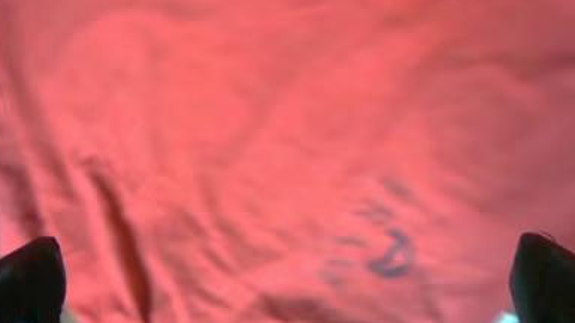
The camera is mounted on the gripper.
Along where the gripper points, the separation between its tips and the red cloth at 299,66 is 268 millimetres.
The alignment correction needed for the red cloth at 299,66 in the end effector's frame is 10 millimetres to the right and 59 millimetres down.
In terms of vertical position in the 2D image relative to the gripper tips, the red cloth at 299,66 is further up.
